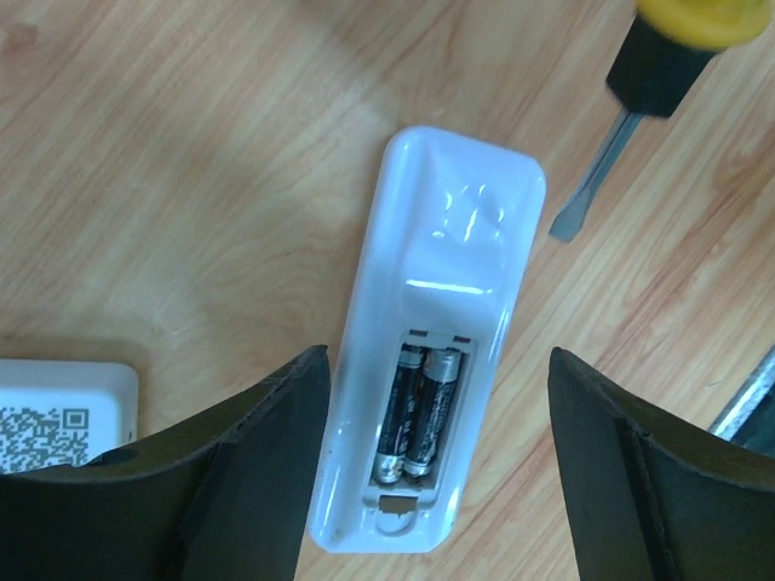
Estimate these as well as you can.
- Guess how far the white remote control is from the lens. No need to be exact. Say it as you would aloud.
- one hundred forty-five millimetres
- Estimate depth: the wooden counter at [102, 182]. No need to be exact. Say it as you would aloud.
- one hundred thirty-four millimetres
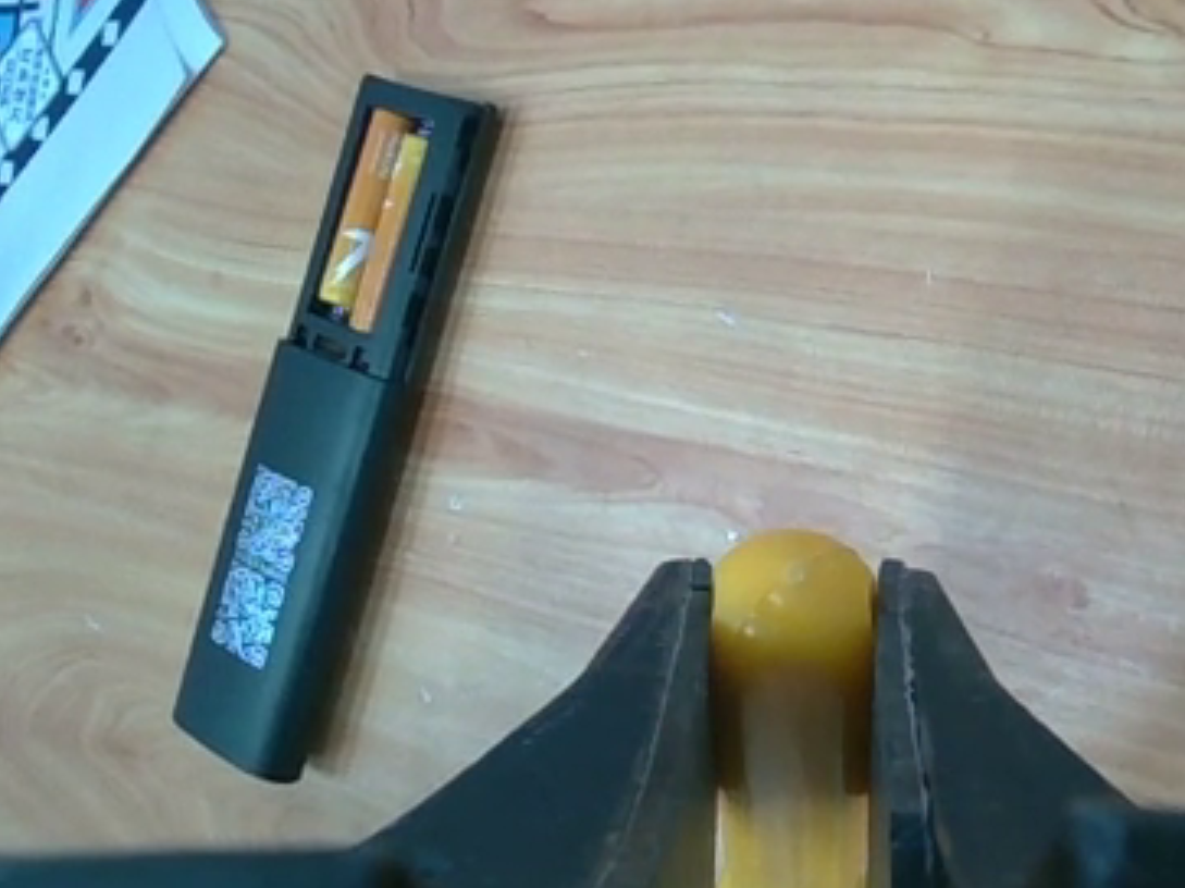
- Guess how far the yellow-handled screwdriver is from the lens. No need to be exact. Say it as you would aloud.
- one hundred twenty-eight millimetres
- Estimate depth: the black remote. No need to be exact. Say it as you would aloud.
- two hundred ninety-four millimetres
